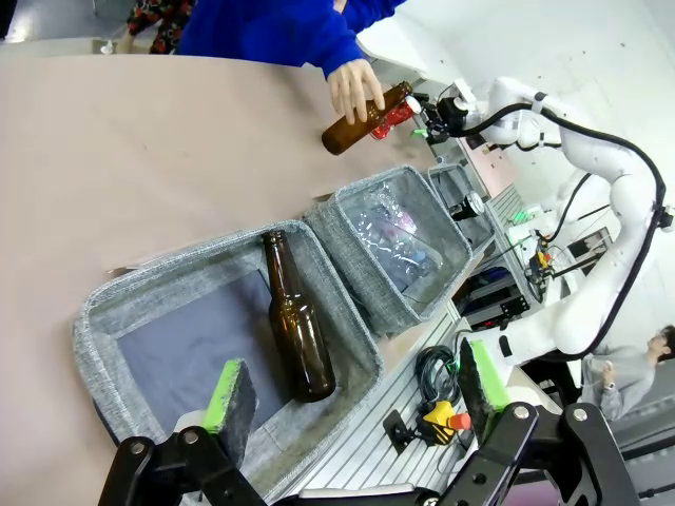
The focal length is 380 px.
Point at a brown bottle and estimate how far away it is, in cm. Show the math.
Pixel: (303, 352)
Opposite edges: (265, 234), (318, 400)
Apparent size = sqrt((318 - 265)^2 + (400 - 234)^2) = 174 px
Actual size: about 19.4 cm
Distance from the camera = focal length * actual size / apparent size = 380 * 19.4 / 174 = 42.4 cm
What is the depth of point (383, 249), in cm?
65.8
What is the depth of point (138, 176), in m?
0.394
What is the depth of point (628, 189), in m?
0.633
